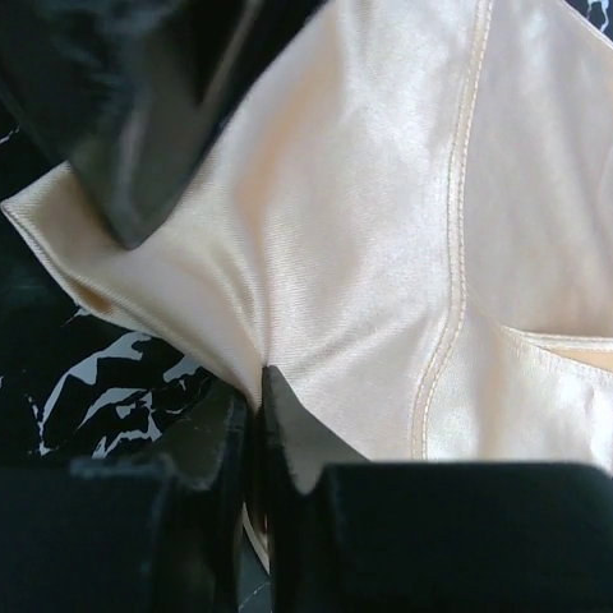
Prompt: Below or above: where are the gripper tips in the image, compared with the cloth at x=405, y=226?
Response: Below

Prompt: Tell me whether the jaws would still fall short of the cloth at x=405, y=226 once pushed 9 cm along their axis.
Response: Nope

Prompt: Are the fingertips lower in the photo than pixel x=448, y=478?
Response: Nope

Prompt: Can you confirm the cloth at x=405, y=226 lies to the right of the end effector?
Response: Yep

